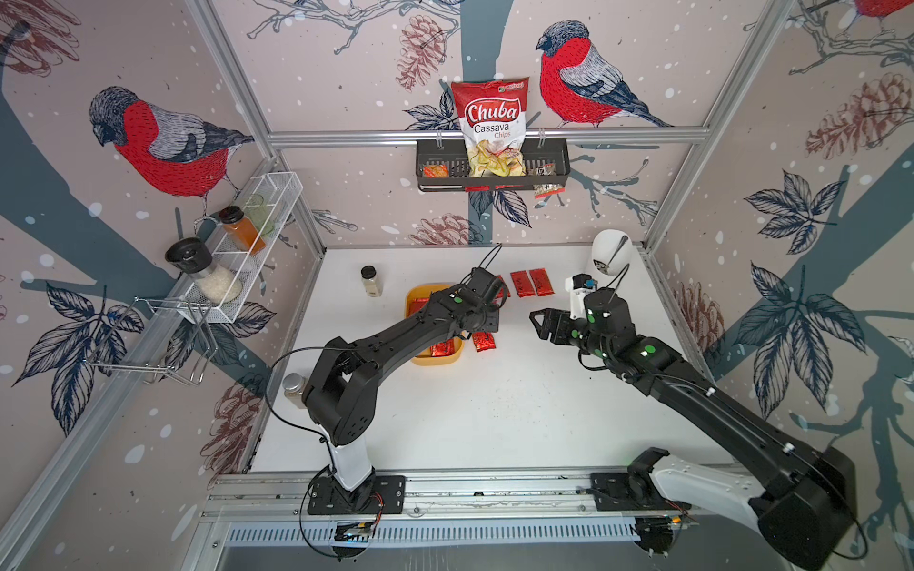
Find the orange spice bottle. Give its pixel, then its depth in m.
(243, 234), 0.731 m
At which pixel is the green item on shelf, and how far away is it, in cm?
(258, 212), 76.8 cm
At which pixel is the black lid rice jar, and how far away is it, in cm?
(221, 287), 66.2 cm
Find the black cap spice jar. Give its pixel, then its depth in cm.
(372, 283), 104.2 cm
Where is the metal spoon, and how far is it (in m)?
(603, 268), 1.100 m
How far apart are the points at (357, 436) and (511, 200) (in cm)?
87.9
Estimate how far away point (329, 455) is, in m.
0.555
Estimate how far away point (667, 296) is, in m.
1.142
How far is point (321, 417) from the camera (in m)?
0.477
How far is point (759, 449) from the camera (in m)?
0.428
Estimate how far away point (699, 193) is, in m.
1.015
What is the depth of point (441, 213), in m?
1.189
